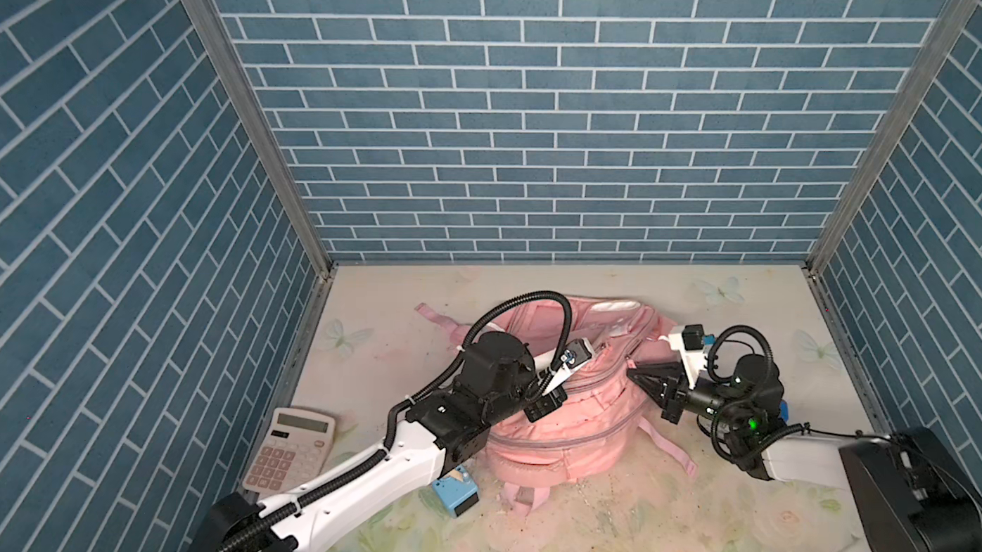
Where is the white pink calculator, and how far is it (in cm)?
(294, 446), 91.8 cm
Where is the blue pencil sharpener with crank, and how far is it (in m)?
(458, 491), 0.826 m
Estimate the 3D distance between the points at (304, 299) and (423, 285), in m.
0.281
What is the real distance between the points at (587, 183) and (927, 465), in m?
0.784
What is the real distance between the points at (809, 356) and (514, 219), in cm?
70.0
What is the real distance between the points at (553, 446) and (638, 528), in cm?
21.8
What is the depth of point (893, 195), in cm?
101.4
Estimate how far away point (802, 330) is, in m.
1.118
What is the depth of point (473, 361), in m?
0.599
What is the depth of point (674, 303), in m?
1.138
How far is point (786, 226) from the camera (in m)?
1.199
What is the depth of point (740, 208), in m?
1.155
